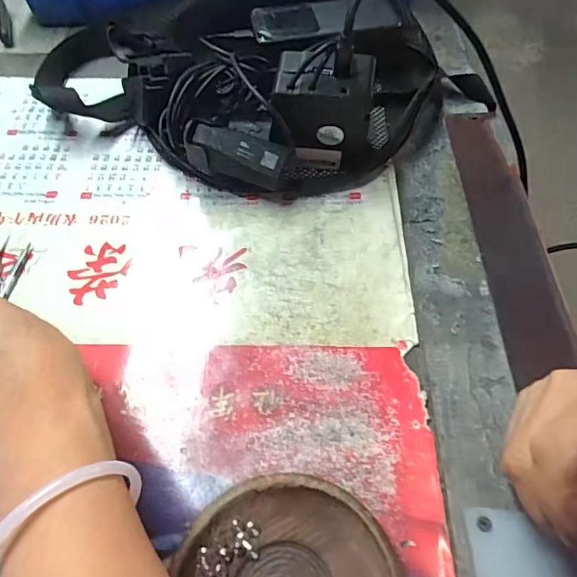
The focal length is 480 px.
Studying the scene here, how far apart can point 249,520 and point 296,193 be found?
0.782 ft

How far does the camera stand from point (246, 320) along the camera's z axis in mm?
327

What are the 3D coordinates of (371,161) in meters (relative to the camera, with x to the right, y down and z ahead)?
(0.067, -0.104, 0.391)

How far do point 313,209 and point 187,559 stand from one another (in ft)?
0.823

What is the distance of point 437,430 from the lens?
29.6cm

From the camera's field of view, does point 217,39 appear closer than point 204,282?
No

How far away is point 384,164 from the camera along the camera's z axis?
0.393 meters

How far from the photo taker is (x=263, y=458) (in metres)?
0.282

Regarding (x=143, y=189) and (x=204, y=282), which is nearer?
(x=204, y=282)

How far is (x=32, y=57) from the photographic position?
0.462 m

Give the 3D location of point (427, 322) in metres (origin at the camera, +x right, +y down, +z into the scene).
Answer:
(0.094, 0.024, 0.329)

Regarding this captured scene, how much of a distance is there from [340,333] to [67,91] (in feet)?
0.951

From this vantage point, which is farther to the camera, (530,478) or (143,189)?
(143,189)

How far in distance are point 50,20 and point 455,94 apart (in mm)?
411

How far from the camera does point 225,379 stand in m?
0.306

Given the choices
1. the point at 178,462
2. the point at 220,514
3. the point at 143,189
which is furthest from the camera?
the point at 143,189

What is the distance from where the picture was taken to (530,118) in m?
1.481

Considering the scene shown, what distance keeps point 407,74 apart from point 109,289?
1.122 feet

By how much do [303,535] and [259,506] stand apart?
27 mm

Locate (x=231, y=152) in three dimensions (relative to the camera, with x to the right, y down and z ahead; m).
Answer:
(-0.043, -0.099, 0.348)

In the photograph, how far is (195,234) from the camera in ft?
1.193

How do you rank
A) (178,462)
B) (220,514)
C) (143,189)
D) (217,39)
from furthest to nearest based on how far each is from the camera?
(217,39), (143,189), (178,462), (220,514)

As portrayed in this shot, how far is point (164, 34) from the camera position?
38.5cm
